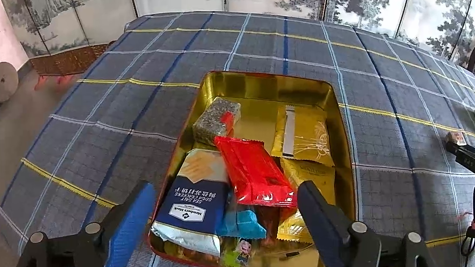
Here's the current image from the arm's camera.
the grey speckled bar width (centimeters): 4.2
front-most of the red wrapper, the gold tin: red wrapper
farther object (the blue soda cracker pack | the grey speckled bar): grey speckled bar
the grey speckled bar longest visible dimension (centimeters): 6.7
